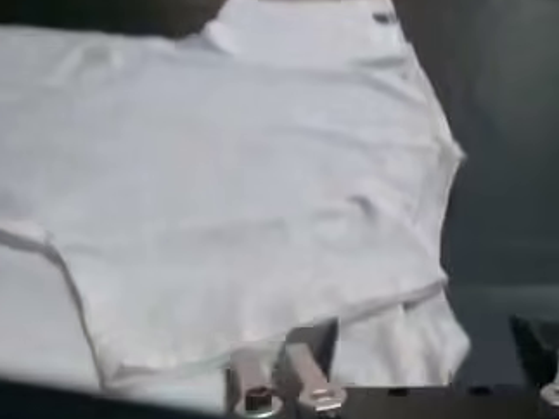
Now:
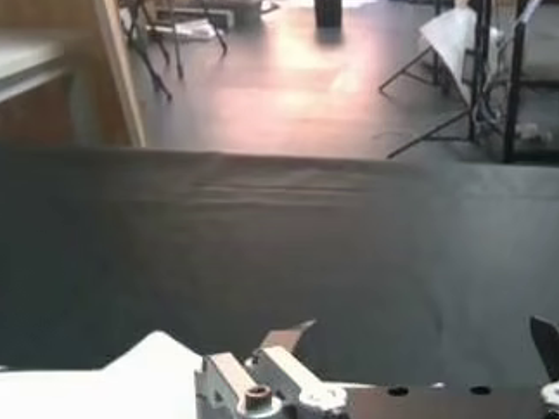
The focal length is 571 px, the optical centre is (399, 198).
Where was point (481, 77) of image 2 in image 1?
out of view
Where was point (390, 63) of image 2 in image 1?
out of view
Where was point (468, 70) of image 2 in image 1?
out of view
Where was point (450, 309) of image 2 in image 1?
[459, 87]
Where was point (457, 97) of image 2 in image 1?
out of view
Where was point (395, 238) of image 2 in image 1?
[418, 39]
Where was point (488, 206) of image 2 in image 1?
[496, 21]
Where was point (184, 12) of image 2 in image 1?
out of view
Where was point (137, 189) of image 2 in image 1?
out of view
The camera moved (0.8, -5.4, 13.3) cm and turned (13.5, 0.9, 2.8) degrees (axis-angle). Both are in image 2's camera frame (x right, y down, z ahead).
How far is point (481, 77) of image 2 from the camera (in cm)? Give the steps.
Match in image 1: out of view, so can't triangulate
Depth by eye: about 223.8 cm
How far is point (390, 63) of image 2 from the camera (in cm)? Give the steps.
Match in image 1: out of view, so can't triangulate
Depth by eye: about 402.2 cm
